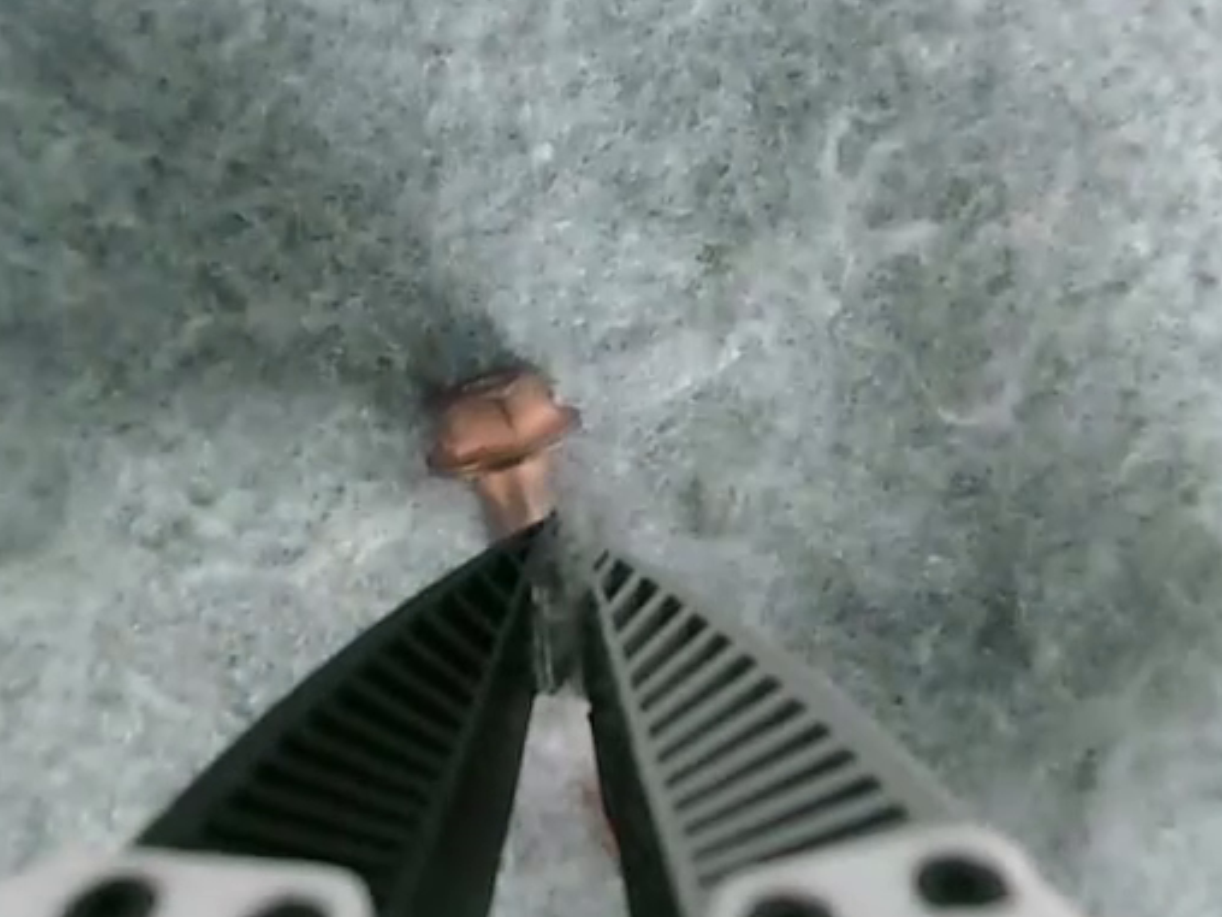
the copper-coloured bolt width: 2.0 cm
